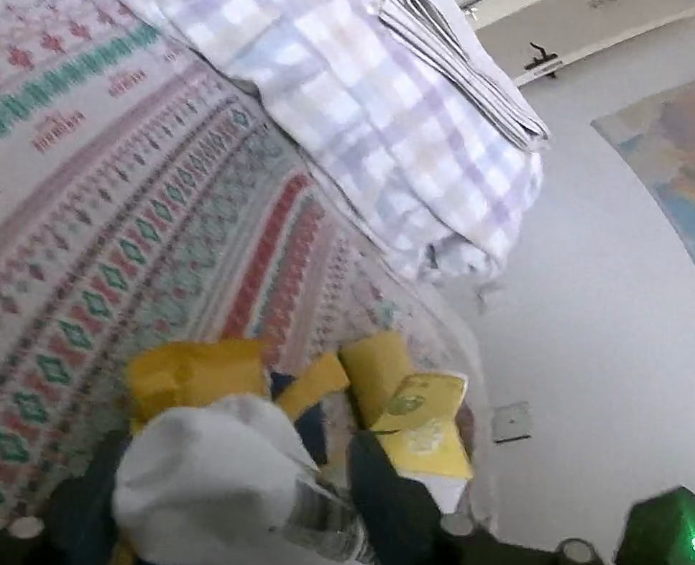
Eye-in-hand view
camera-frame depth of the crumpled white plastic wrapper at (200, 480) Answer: 7.1 centimeters
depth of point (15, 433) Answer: 10.8 centimeters
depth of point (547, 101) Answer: 172.4 centimeters
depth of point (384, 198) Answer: 34.7 centimeters
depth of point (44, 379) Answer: 12.5 centimeters
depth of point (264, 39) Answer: 25.3 centimeters
